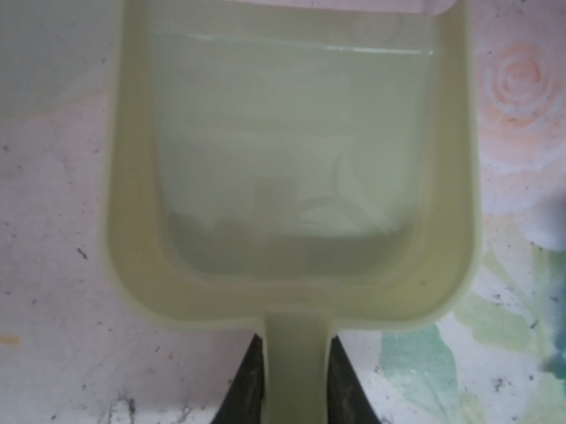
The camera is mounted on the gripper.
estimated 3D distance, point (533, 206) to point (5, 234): 21.9 centimeters
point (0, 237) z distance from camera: 9.6 centimeters
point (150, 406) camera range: 10.1 centimeters
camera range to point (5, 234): 9.6 centimeters
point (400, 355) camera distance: 10.8 centimeters
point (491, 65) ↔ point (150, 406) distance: 19.8 centimeters
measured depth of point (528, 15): 10.9 centimeters
